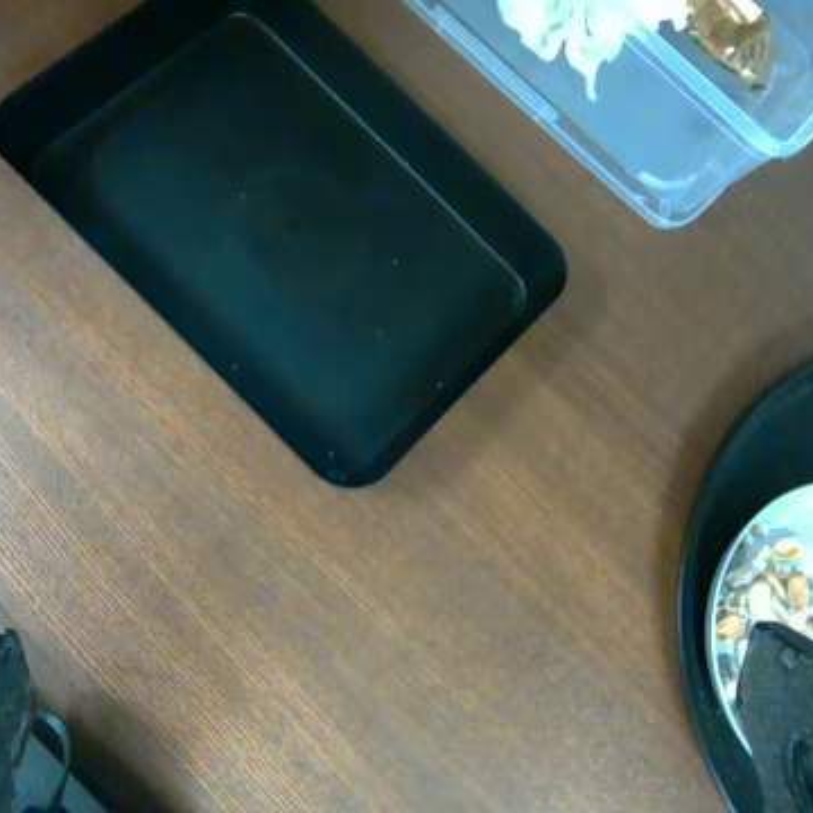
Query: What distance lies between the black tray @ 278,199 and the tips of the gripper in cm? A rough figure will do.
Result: 37
